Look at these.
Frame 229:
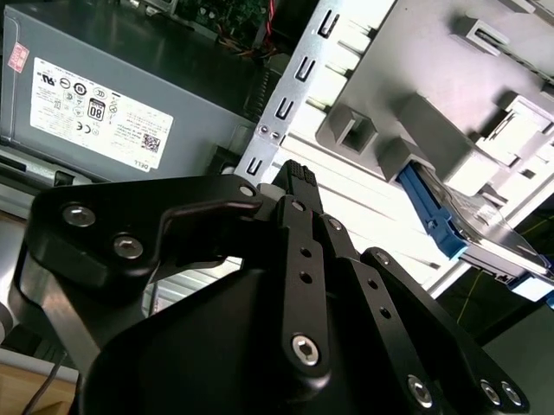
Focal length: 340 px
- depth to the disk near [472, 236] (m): 0.25
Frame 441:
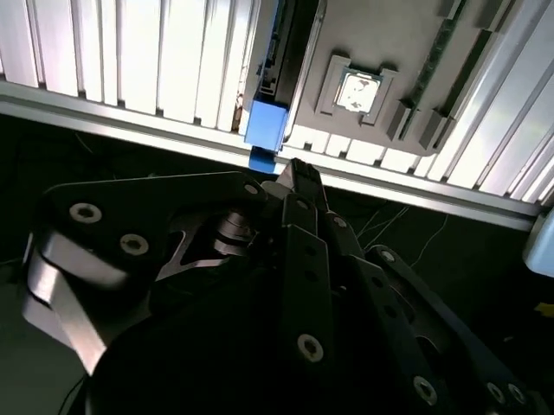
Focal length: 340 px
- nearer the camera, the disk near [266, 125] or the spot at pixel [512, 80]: disk near [266, 125]
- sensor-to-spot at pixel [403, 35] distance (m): 0.30
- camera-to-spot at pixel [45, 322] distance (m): 0.08
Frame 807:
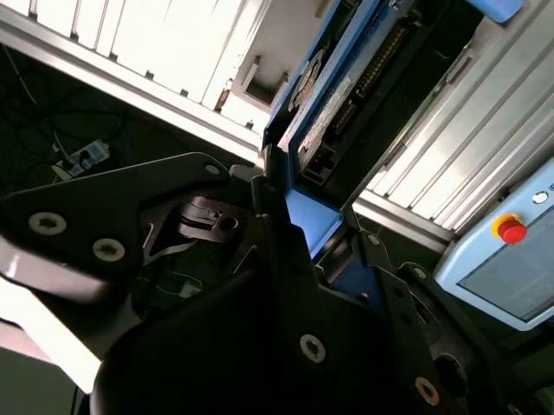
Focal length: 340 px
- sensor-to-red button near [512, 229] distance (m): 0.41
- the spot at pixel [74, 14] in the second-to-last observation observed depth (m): 0.31
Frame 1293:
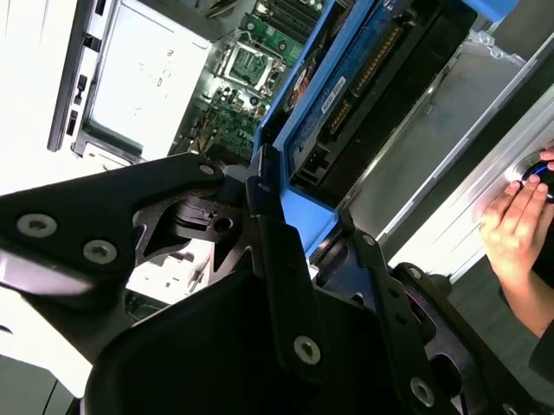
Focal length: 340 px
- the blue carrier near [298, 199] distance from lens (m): 0.13
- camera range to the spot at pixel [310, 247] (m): 0.14
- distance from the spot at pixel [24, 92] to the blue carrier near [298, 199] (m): 0.29
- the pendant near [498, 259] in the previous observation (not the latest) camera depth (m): 0.46
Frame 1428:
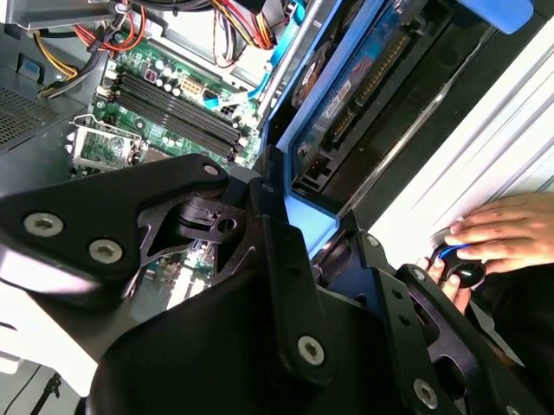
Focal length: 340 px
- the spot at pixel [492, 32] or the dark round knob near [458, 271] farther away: dark round knob near [458, 271]
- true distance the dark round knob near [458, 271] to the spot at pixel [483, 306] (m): 0.50
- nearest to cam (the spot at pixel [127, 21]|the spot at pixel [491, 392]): spot at pixel [491, 392]
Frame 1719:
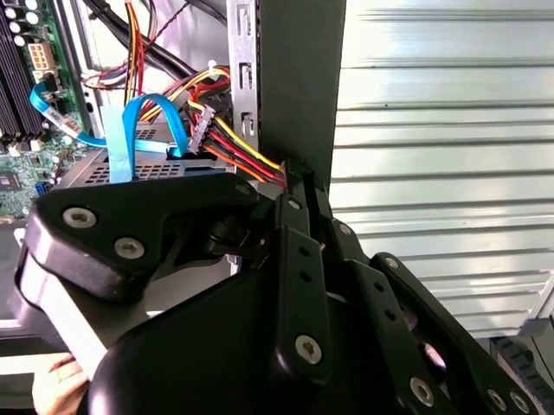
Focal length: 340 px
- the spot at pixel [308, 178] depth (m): 0.16
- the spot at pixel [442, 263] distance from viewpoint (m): 0.46
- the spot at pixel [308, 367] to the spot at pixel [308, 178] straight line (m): 0.11
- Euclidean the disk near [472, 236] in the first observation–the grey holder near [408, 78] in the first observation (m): 0.17
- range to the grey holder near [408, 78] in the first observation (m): 0.33
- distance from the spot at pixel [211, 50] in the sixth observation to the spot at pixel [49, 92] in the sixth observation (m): 0.14
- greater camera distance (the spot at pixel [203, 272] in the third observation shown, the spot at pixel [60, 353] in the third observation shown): spot at pixel [203, 272] in the third observation shown
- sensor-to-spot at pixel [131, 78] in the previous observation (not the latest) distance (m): 0.34
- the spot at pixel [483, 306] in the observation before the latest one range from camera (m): 0.81
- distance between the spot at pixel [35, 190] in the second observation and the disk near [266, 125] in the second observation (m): 1.56
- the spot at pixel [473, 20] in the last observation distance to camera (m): 0.30
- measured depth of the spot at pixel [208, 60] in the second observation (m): 0.33
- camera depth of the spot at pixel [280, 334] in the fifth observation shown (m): 0.07
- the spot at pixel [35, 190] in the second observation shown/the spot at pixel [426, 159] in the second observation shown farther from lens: spot at pixel [35, 190] in the second observation shown
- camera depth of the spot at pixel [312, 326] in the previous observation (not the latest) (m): 0.07
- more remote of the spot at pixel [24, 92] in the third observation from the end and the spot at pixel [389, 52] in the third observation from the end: spot at pixel [24, 92] in the third observation from the end
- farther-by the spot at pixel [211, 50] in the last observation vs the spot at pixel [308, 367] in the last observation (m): 0.23
